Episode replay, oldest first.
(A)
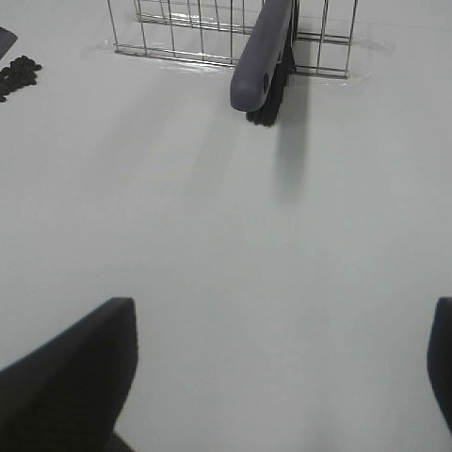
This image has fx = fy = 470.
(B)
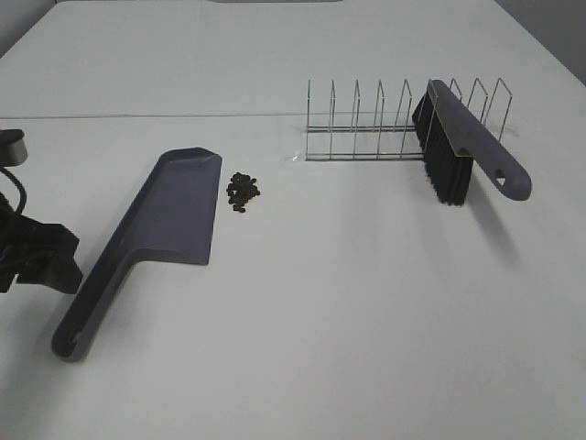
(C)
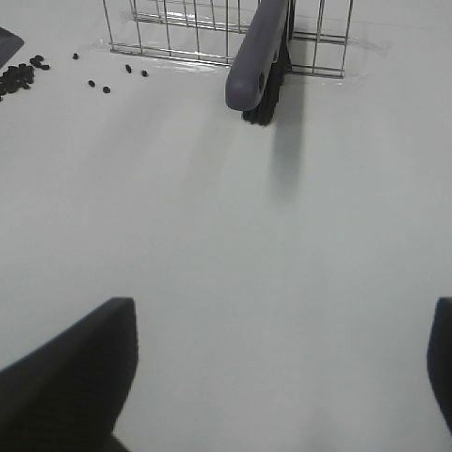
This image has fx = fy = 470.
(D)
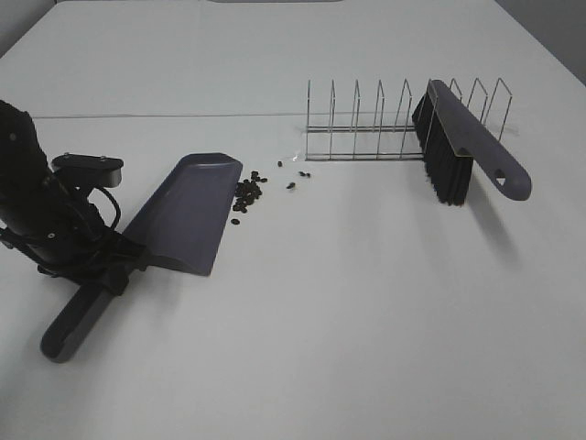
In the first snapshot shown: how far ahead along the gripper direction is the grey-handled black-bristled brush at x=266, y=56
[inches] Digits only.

12

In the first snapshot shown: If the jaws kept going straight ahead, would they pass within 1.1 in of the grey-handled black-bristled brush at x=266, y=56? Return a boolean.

False

